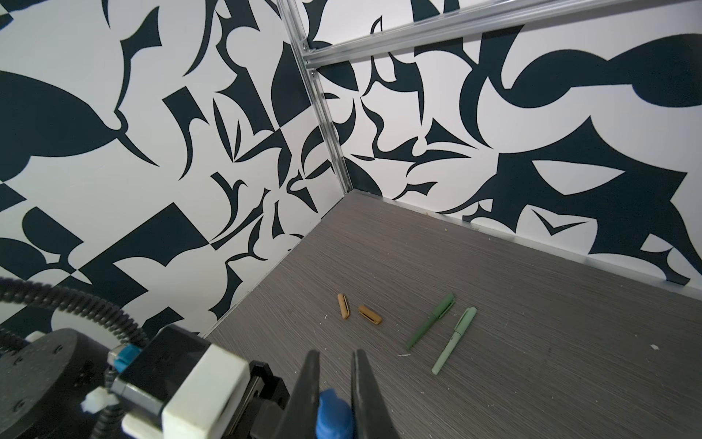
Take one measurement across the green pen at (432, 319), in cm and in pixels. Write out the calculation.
Physical span: about 13.6 cm
Opposite edges: (407, 349), (453, 295)
Span in the image = sqrt((453 - 407)^2 + (349 - 295)^2) = 71 px
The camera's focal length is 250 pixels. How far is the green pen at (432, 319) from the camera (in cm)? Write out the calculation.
Distance from the camera = focal length * physical span / span in the image = 250 * 13.6 / 71 = 47.9 cm
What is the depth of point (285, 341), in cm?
55.9
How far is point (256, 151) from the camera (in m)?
0.67
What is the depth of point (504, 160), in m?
0.49
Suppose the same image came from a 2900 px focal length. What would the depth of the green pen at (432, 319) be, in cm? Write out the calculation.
Distance from the camera = focal length * physical span / span in the image = 2900 * 13.6 / 71 = 555.5 cm
